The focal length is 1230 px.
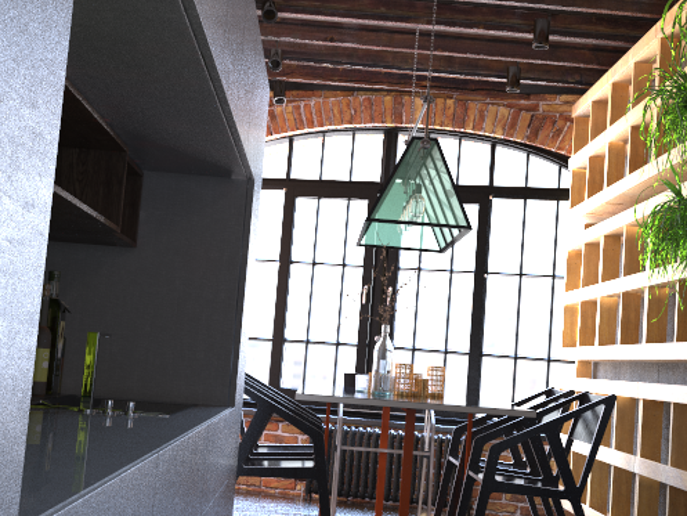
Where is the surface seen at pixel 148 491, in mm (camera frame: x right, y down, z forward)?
(-298, 357, 1899)

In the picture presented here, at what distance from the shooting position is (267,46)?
7.27 metres

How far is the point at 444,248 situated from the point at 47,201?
5.19 m

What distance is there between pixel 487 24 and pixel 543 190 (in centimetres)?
178

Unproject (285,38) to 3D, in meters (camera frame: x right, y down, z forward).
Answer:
(-0.32, -1.21, 6.75)

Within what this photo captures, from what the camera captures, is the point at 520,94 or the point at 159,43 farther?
the point at 520,94

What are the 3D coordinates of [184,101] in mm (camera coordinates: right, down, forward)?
(-358, -353, 2766)

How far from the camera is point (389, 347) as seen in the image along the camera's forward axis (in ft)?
17.4

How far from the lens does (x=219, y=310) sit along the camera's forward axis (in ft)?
12.7

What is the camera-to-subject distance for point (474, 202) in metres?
7.87

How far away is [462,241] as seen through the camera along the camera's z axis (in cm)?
4525

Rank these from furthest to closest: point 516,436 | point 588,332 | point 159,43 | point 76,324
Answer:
point 588,332 > point 516,436 > point 76,324 > point 159,43

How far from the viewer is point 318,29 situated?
22.2ft

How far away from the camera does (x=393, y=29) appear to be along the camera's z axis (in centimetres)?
676

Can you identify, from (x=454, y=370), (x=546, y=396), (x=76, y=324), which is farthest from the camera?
(x=454, y=370)

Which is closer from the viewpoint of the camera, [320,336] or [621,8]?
[621,8]

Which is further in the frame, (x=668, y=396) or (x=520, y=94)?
(x=520, y=94)

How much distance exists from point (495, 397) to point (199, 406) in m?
41.7

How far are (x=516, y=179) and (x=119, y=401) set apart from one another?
4248cm

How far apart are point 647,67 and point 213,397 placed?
3.24 meters

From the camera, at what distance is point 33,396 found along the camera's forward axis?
352cm

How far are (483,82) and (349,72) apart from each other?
0.86 meters

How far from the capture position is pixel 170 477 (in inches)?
86.3
